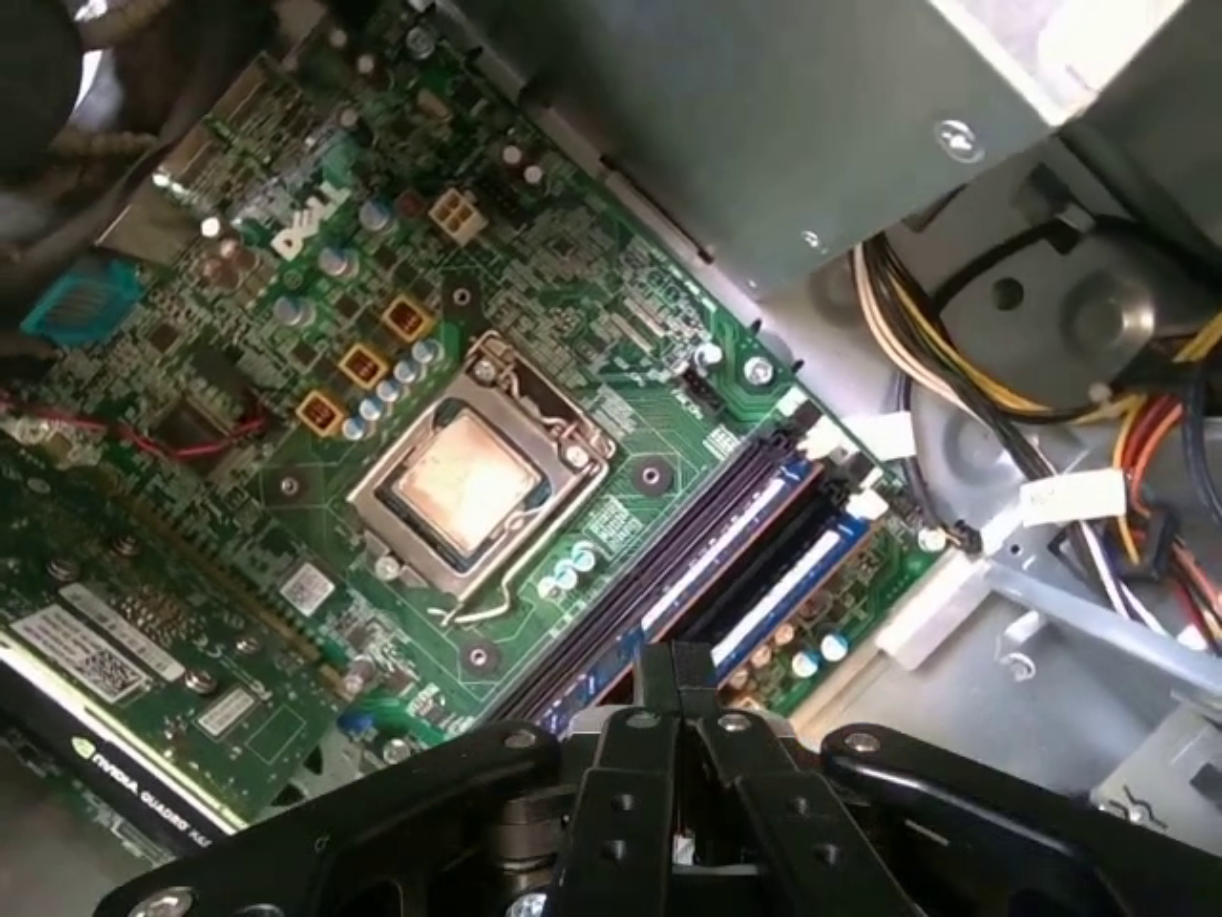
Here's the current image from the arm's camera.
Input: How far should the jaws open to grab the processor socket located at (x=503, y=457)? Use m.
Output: About 0.067m.
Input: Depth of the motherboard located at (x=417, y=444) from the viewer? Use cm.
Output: 21.5cm from the camera.
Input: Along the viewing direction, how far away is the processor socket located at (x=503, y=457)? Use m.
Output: The camera is 0.215m from the processor socket located at (x=503, y=457).
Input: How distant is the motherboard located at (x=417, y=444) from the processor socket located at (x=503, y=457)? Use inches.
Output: Somewhere around 1.0in.
